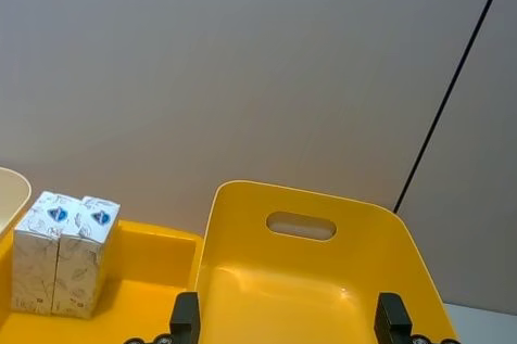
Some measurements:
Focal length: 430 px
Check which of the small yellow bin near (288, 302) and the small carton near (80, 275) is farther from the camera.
small yellow bin
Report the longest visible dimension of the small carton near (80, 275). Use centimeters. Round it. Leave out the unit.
11
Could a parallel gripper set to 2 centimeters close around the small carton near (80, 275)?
no
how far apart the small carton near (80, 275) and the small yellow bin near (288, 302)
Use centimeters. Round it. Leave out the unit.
23
